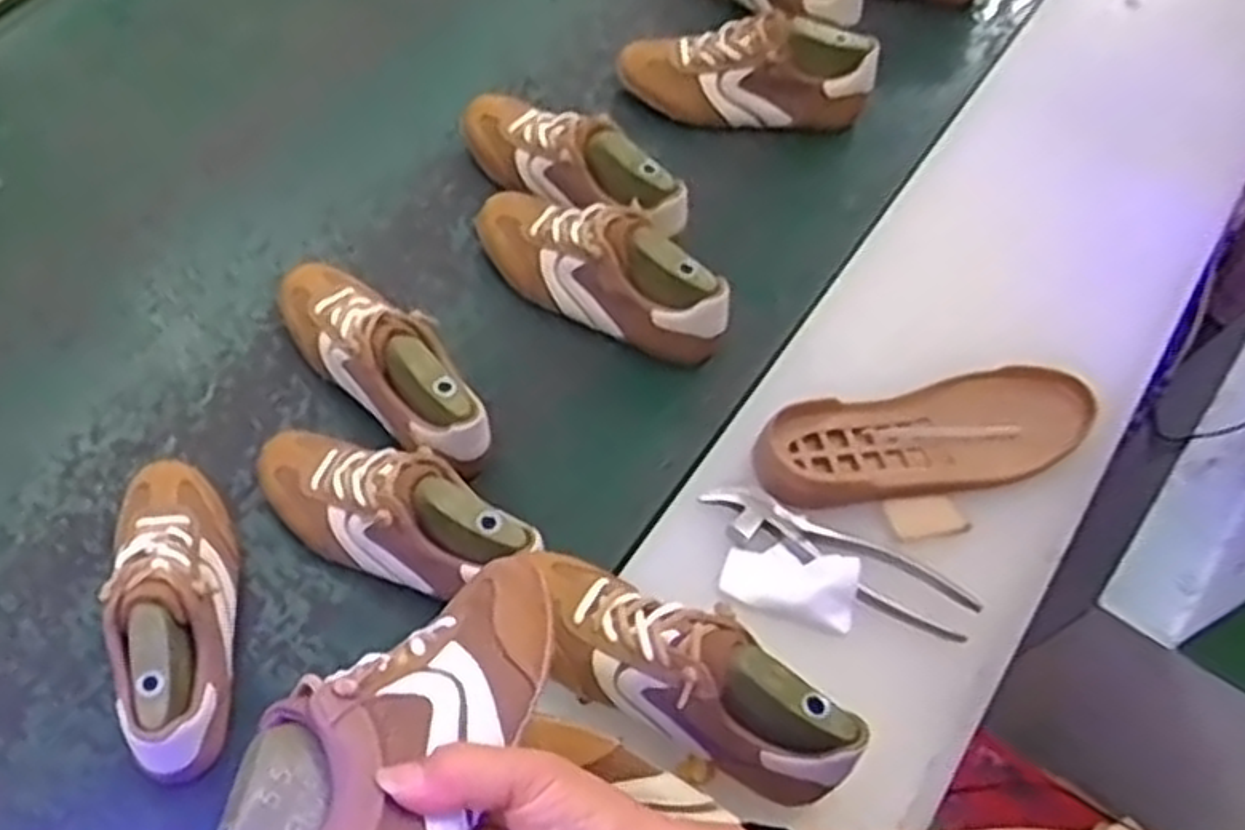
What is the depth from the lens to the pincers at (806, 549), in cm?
70.1
